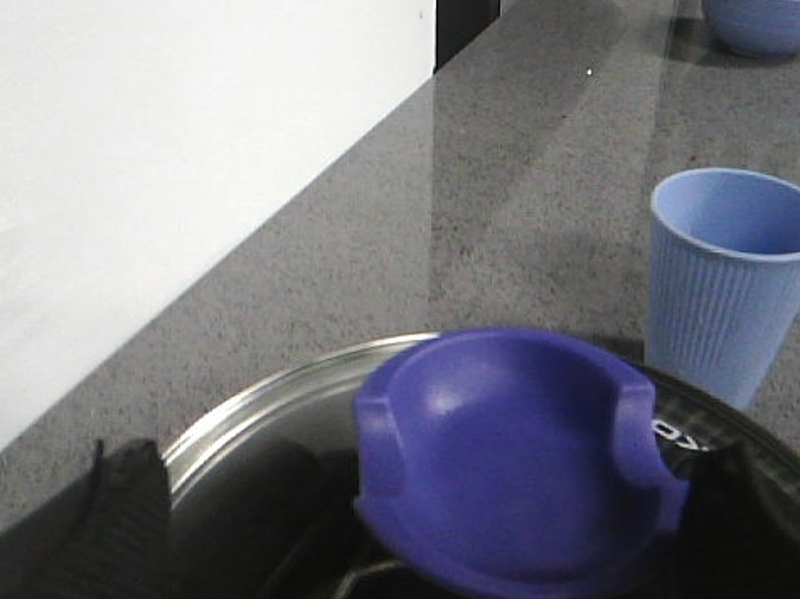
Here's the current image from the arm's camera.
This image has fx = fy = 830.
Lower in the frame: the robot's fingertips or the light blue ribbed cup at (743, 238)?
the robot's fingertips

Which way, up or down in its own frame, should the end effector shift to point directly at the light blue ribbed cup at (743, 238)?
down

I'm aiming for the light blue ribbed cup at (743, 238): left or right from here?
right

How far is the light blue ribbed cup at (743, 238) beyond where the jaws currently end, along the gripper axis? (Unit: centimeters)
30.0 cm

